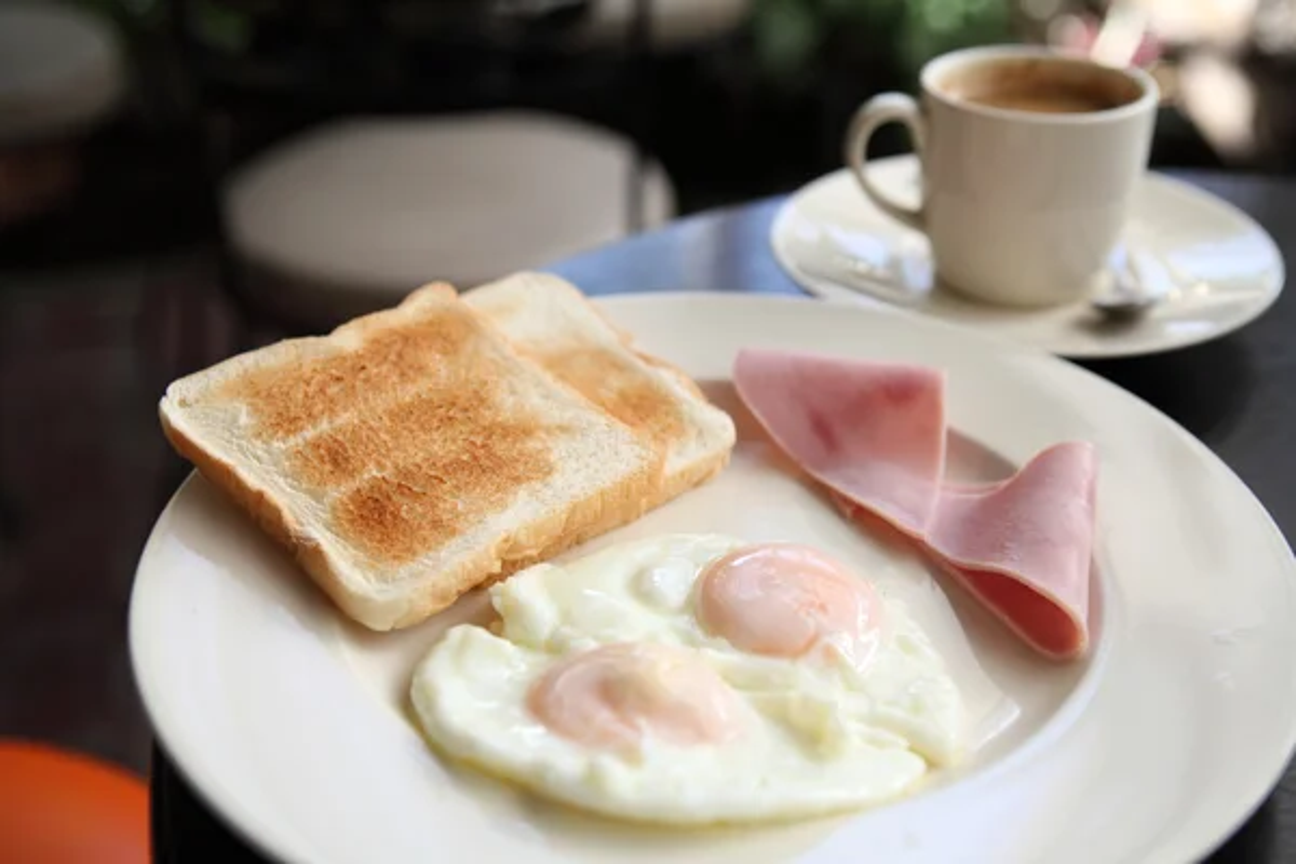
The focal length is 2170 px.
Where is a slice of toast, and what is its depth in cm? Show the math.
Position in the image: (407, 454)
Opposite edges: (165, 424), (653, 489)
Size in pixels = sqrt((653 - 165)**2 + (489 - 424)**2) = 492 px
True size ~ 12.9 cm
Distance = focal length * true size / size in pixels = 2170 * 12.9 / 492 = 56.9 cm
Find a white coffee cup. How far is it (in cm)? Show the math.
Position in the image: (1018, 167)
Opposite edges: (854, 173), (1145, 163)
Size in pixels = sqrt((1145 - 854)**2 + (173 - 163)**2) = 291 px
True size ~ 8.9 cm
Distance = focal length * true size / size in pixels = 2170 * 8.9 / 291 = 66.4 cm
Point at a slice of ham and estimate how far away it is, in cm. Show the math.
Position in the image: (912, 493)
Opposite edges: (744, 351), (1085, 592)
Size in pixels = sqrt((1085 - 744)**2 + (592 - 351)**2) = 418 px
True size ~ 10.9 cm
Distance = focal length * true size / size in pixels = 2170 * 10.9 / 418 = 56.6 cm
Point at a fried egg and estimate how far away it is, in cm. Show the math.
Position in the image: (696, 683)
Opposite edges: (415, 675), (960, 696)
Size in pixels = sqrt((960 - 415)**2 + (696 - 675)**2) = 545 px
True size ~ 12.4 cm
Distance = focal length * true size / size in pixels = 2170 * 12.4 / 545 = 49.4 cm
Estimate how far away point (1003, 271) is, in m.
0.670
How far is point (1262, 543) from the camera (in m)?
0.529
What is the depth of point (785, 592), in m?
0.522
